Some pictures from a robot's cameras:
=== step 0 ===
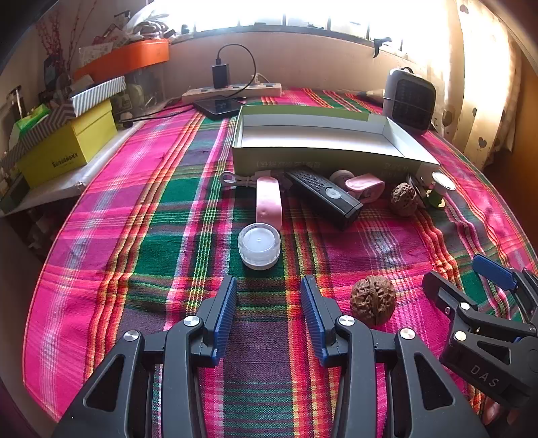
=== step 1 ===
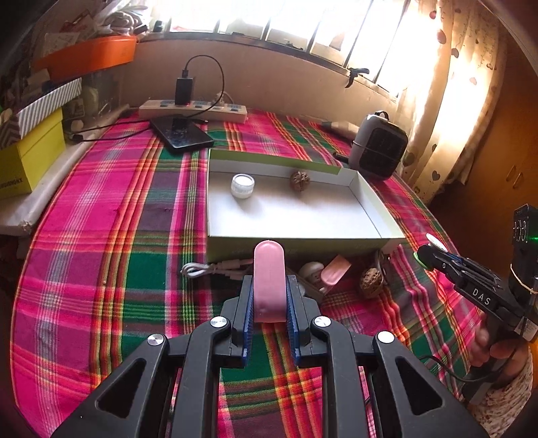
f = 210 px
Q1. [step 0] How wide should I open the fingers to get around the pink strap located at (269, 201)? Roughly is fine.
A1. 2 centimetres

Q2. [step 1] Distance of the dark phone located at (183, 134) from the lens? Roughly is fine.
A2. The camera is 31 centimetres from the dark phone located at (183, 134).

